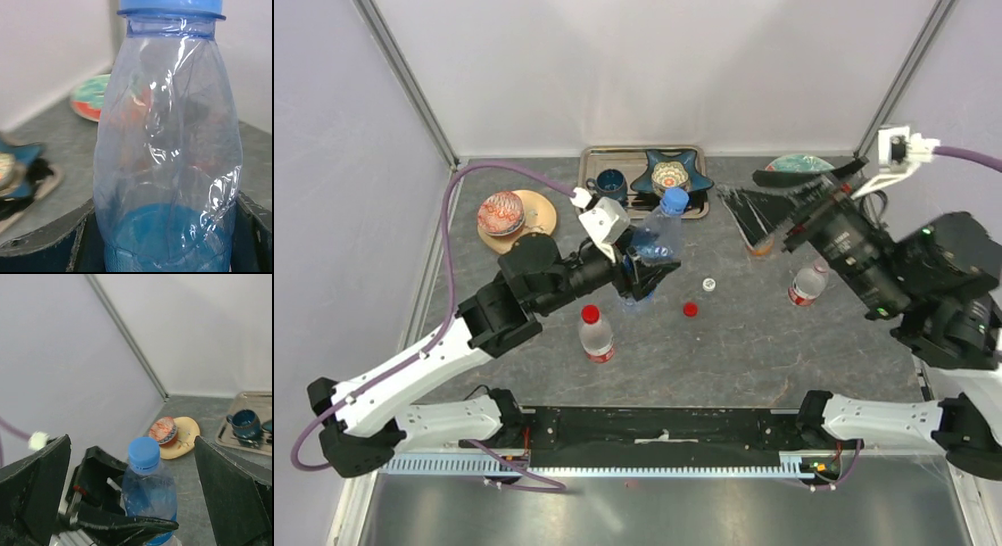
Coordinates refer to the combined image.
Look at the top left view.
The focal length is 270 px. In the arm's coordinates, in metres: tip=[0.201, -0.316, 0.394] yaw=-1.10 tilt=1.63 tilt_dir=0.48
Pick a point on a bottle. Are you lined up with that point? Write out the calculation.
Bottle: at (167, 199)
Going straight down, the gripper lands at: (172, 191)
Error right in the picture ≈ -0.003 m
Error up in the picture ≈ -0.038 m
Picture right, in the arm's axes = (cos(yaw), sin(yaw)) = (cos(-1.10), sin(-1.10)) = (0.454, -0.891)
Picture up, in the arm's axes = (-sin(yaw), cos(yaw)) = (0.891, 0.454)
Move = error right × picture right + error up × picture up = -0.003 × (0.454, -0.891) + (-0.038) × (0.891, 0.454) = (-0.035, -0.015) m
Target = tip + move = (0.201, -0.316) + (-0.035, -0.015) = (0.166, -0.331) m
Distance to move = √((-0.035)² + (-0.015)²) = 0.038 m
Lined up (within 0.02 m)? 0.038 ≥ 0.02, so no
